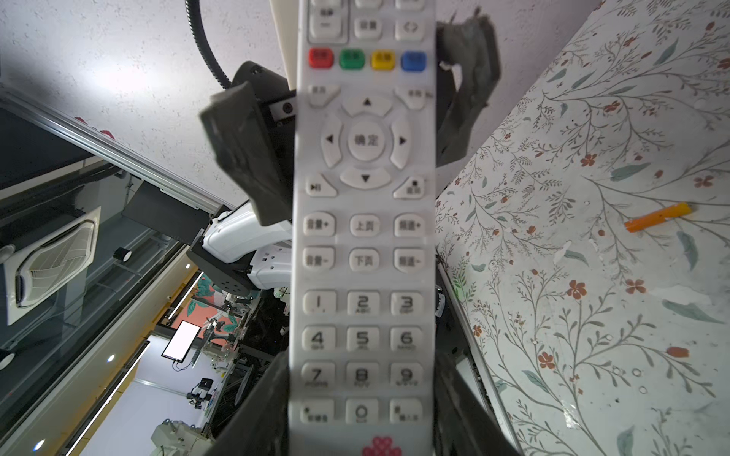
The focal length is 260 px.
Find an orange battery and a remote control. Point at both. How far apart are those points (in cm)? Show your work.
Orange battery: at (632, 224), depth ≈ 24.7 cm
Remote control: at (363, 265), depth ≈ 7.9 cm
Difference in the image plane ≈ 26.2 cm
Depth difference = 24.7 - 7.9 = 16.8 cm
Distance = √(difference in the image plane² + depth difference²) = √(26.2² + 16.8²) = 31.1 cm
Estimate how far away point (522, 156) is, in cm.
43.1
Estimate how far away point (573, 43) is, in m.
0.450
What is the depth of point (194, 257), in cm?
42.4
